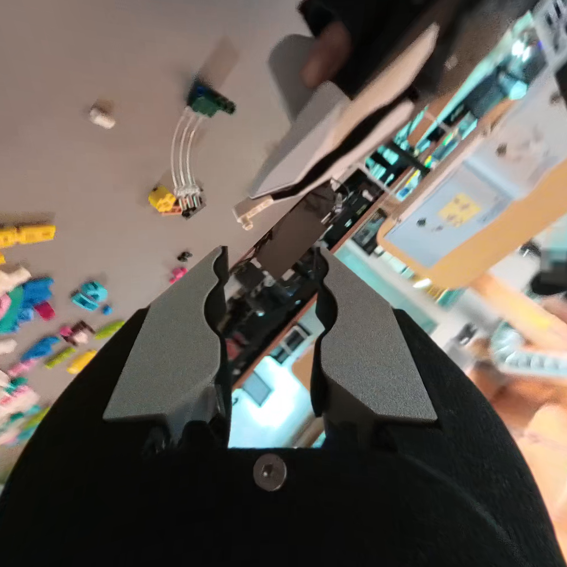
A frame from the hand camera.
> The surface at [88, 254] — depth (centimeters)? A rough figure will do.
20 centimeters
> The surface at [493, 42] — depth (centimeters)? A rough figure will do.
14 centimeters
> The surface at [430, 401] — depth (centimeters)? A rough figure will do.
7 centimeters
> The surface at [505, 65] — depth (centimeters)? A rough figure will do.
179 centimeters
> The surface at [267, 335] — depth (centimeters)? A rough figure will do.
180 centimeters
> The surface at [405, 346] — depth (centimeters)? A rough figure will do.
8 centimeters
